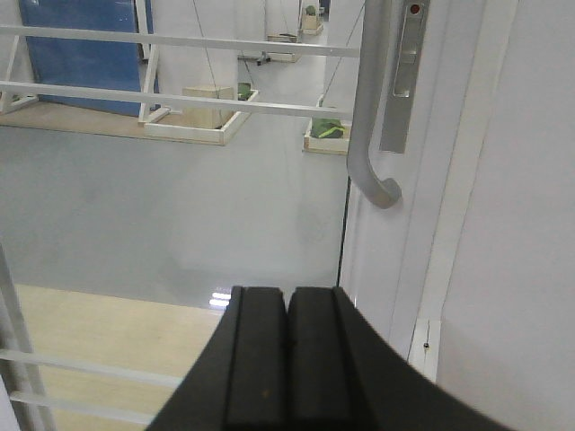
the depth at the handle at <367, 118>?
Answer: approx. 45.3 centimetres
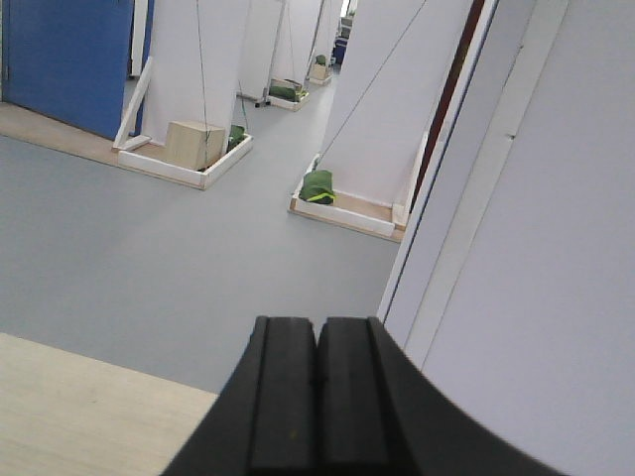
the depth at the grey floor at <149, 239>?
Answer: approx. 211.8 centimetres
